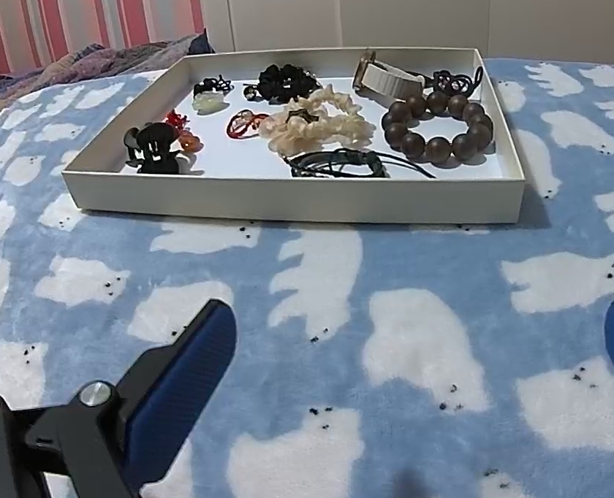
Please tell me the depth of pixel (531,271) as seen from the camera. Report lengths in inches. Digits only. 8.9
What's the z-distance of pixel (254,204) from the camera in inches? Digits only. 11.1
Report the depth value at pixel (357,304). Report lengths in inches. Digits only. 9.1
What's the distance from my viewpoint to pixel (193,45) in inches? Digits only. 48.2
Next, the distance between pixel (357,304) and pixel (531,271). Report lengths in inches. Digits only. 3.9
